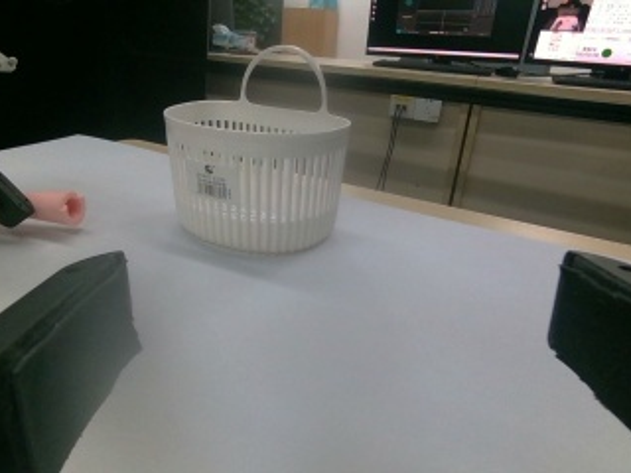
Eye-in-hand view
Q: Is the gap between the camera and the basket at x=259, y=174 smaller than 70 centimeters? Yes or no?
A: Yes.
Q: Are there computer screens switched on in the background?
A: Yes, they are on.
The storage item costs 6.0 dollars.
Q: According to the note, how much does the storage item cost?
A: The storage item costs 6.0 dollars.
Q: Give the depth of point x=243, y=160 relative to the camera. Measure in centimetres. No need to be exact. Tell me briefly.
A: Along the camera's viewing axis, point x=243, y=160 is 31 centimeters out.
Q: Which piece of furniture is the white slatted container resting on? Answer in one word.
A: Table
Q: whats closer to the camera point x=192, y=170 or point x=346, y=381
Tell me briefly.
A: Of point x=192, y=170 and point x=346, y=381, the shallower in depth is point x=346, y=381.
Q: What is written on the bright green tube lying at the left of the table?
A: The tube at the left is pink, not green, and no writing can be seen on it.
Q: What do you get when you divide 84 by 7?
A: It's 12.
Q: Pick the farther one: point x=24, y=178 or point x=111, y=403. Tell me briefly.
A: Of point x=24, y=178 and point x=111, y=403, the one sitting further away is point x=24, y=178.
